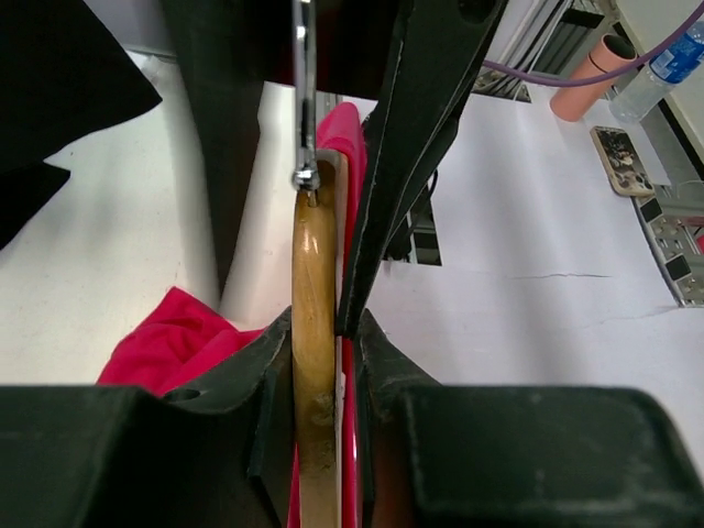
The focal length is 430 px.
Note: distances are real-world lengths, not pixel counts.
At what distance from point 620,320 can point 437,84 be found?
2.108ft

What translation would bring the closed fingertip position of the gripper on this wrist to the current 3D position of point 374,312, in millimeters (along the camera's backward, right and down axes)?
(-363, 42, 36)

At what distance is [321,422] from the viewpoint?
0.12 m

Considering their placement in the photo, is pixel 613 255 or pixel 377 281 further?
pixel 613 255

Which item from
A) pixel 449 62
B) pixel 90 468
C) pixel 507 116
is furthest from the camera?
pixel 507 116

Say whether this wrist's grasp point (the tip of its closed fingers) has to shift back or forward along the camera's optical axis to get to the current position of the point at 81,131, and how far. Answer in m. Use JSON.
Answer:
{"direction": "forward", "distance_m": 0.208}

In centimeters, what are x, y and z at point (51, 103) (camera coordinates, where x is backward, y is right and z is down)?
(-33.5, -23.0, -12.9)

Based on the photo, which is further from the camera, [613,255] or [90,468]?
[613,255]

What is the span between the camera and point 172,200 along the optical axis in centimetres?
52.5

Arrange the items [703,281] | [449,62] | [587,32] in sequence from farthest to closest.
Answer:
1. [587,32]
2. [703,281]
3. [449,62]

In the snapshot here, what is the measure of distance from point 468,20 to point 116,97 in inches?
13.61

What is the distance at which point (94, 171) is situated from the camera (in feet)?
1.71

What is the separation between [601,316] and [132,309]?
1.960 ft

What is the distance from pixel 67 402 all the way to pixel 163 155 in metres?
0.58

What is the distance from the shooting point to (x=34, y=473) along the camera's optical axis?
3.1cm

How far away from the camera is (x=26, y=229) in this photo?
468 mm

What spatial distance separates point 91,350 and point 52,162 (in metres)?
0.25

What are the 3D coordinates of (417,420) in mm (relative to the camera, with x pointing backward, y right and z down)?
(-40, 7, 14)

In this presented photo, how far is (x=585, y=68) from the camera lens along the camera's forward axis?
70.9 centimetres

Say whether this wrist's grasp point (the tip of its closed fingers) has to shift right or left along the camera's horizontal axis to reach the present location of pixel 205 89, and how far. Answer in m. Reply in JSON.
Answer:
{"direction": "left", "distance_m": 0.023}

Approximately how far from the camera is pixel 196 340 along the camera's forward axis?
1.376 ft

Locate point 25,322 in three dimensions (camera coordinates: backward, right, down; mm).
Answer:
(-424, -315, 54)

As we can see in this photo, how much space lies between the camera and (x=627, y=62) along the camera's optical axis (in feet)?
2.19

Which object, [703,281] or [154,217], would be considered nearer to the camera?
[154,217]

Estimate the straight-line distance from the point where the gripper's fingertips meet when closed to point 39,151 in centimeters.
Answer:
34.8

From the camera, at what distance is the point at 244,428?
0.244 ft

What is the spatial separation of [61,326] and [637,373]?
688mm
